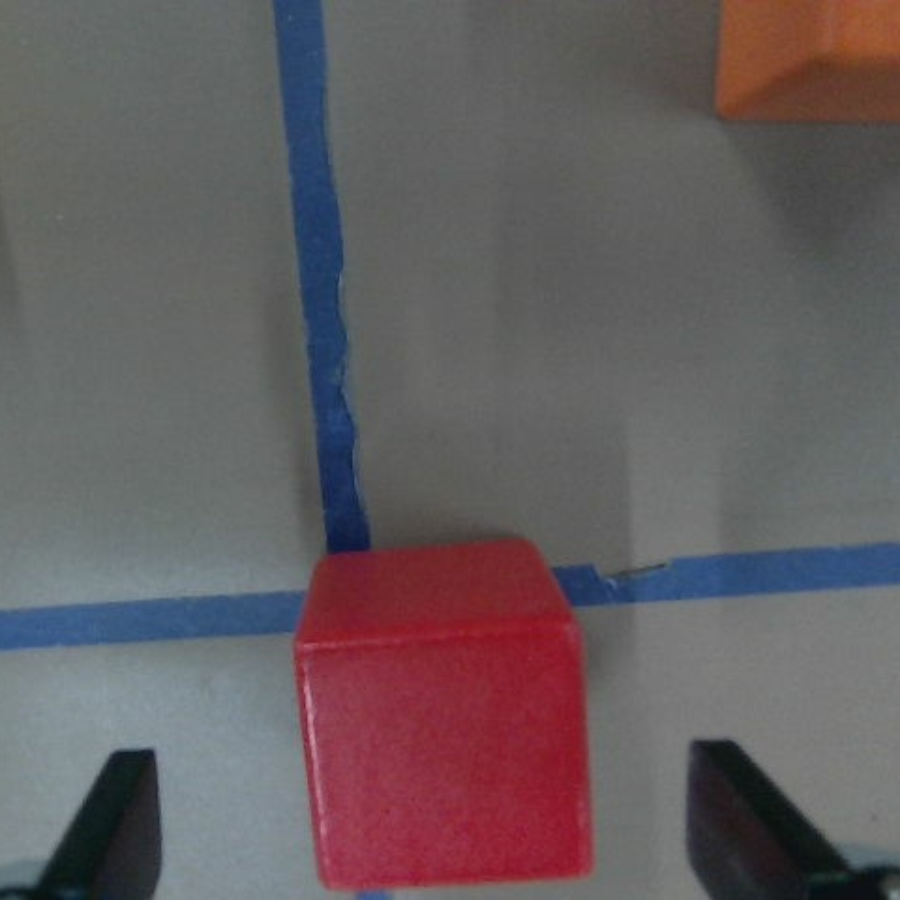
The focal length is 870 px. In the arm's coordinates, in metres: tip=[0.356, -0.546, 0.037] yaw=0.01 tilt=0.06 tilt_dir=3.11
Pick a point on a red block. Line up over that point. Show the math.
Red block: at (437, 655)
Spot straight below the gripper: (416, 763)
Error right in the picture ≈ 0.004 m
Error up in the picture ≈ 0.024 m
Picture right, in the arm's axes = (cos(yaw), sin(yaw)) = (cos(0.01), sin(0.01)) = (1.000, 0.010)
Picture up, in the arm's axes = (-sin(yaw), cos(yaw)) = (-0.010, 1.000)
Move = error right × picture right + error up × picture up = 0.004 × (1.000, 0.010) + 0.024 × (-0.010, 1.000) = (0.004, 0.024) m
New position = tip + move = (0.356, -0.546) + (0.004, 0.024) = (0.360, -0.522) m
Distance to move = √(0.004² + 0.024²) = 0.024 m
Lined up before moving (within 0.02 m)? 0.024 ≥ 0.02, so no
